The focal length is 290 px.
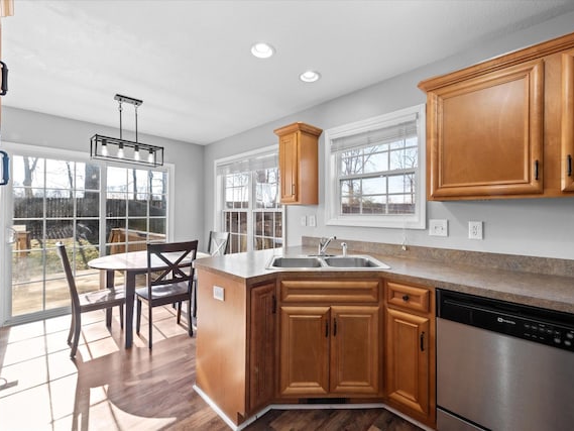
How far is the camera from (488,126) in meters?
1.69

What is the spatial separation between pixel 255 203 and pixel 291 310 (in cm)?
237

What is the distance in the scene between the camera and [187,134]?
14.3ft

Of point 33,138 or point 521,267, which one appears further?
point 33,138

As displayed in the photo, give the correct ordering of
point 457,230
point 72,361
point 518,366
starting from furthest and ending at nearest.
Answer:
point 72,361 → point 457,230 → point 518,366

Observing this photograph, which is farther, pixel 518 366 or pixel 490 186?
pixel 490 186

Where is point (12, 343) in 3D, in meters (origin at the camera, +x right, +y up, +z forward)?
(-2.57, -1.20, 2.80)

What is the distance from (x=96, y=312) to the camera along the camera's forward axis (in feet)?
11.9

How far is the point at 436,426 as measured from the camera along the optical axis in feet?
5.23

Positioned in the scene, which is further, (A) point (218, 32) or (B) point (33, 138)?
(B) point (33, 138)

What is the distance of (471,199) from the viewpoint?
1.78 m

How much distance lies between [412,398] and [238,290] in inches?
47.9

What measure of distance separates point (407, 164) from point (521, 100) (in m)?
0.93

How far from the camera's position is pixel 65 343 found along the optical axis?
281cm

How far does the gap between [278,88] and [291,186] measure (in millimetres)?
942

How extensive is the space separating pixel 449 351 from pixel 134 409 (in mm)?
1955

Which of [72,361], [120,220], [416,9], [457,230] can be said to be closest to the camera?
[416,9]

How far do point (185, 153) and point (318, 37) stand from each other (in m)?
3.36

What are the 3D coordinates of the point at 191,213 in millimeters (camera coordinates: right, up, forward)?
(-1582, 34, 4846)

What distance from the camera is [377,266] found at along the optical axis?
6.48ft

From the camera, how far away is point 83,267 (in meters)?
3.83

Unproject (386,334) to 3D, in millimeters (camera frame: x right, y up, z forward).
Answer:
(637, -755, 1803)

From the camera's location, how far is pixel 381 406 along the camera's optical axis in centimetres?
186
